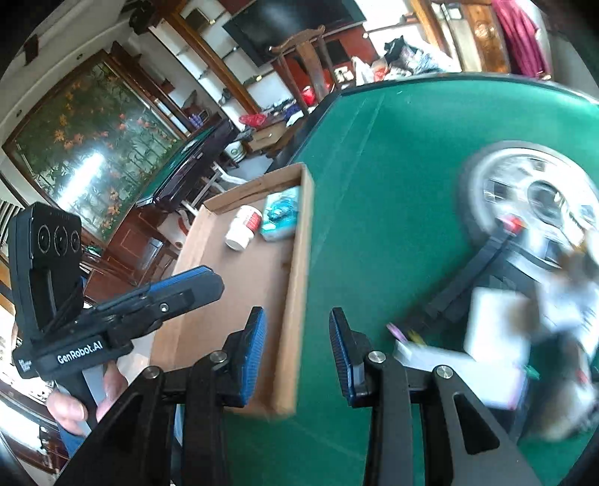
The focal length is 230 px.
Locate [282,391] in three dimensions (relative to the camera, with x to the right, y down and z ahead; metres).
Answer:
(-0.011, 0.108, 0.158)

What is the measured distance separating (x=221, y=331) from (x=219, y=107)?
3.11 meters

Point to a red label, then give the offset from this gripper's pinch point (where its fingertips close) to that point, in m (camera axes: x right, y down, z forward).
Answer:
[254, 221], offset (-0.058, -0.081, 0.176)

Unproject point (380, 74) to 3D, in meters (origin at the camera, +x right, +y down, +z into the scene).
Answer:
(0.638, -1.370, 1.281)

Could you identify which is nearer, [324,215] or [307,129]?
[324,215]

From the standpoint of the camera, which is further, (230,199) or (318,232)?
(230,199)

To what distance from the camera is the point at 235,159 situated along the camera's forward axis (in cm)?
274.7

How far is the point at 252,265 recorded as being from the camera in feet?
0.95

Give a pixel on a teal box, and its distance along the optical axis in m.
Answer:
(281, 215), 0.285 m

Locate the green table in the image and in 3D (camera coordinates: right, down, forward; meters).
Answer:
(393, 150), at (0.141, -0.152, 0.292)

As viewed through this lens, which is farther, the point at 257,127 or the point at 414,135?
the point at 257,127

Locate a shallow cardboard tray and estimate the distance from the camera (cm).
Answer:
(296,299), 20.6 cm

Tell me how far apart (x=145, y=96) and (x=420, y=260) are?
11.757 ft

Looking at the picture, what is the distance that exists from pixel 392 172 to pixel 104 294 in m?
2.94

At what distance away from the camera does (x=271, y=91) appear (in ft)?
7.15

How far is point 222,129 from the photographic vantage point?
1510 mm

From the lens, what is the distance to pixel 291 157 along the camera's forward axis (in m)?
0.43

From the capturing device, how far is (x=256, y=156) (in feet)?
8.65

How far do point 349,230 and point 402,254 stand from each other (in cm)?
7.1

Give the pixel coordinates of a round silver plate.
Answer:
(532, 194)

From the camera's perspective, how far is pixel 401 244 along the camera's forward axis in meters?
0.21

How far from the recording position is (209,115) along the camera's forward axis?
8.939ft
